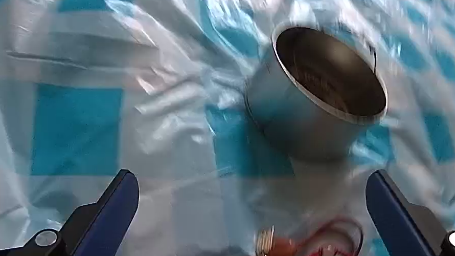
viewer distance to the metal cup at <313, 121>	7.5 inches
spatial distance the blue-checked plastic sheet at <61, 13> to the metal cup at <313, 121>	7.2 inches
required jaw opening for the metal cup at <313, 121>	3.2 inches
depth of the blue-checked plastic sheet at <61, 13>	7.2 inches
